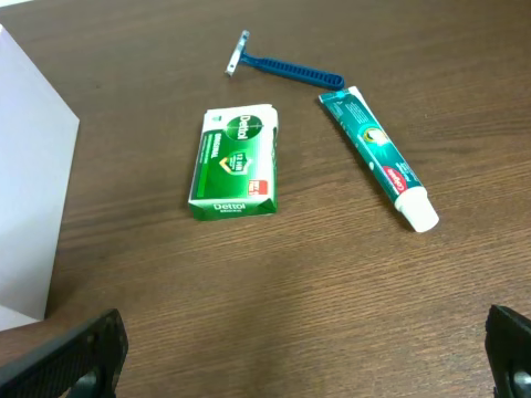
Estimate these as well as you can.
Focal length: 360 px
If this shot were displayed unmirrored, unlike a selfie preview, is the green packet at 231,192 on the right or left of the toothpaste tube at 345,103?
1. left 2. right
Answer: 1.
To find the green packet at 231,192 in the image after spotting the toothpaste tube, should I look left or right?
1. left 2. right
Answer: 1.
